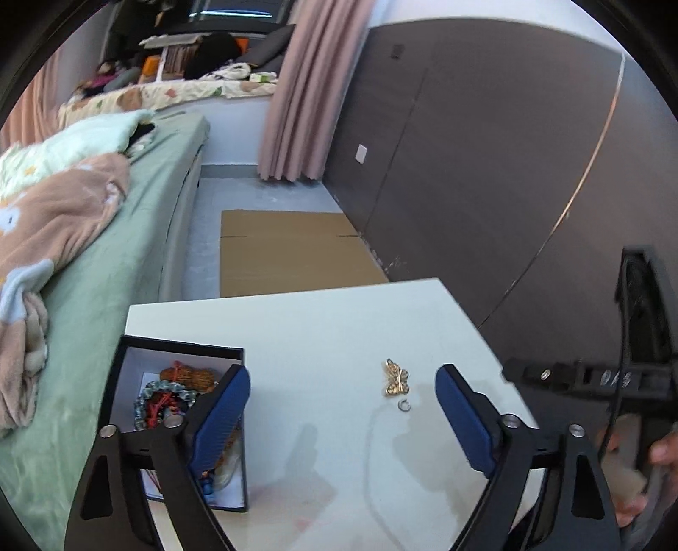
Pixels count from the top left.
Looking through the camera, the gold butterfly ornament @ column 396, row 377 is about 261 mm away.
Measured from the camera, the white table @ column 321, row 334 is 281 mm away.
Going straight from pixel column 160, row 153 to pixel column 156, row 143 covers 109 mm.
The open black box @ column 126, row 360 sits 149 mm from the camera.
The camera is separated from pixel column 160, row 153 by 542 mm.
The z-distance from the camera to pixel column 156, row 143 is 575 mm.
From where the picture was taken, pixel column 466, row 167 is about 691 mm away.
From the lens, pixel column 420, row 343 is about 308 mm away.
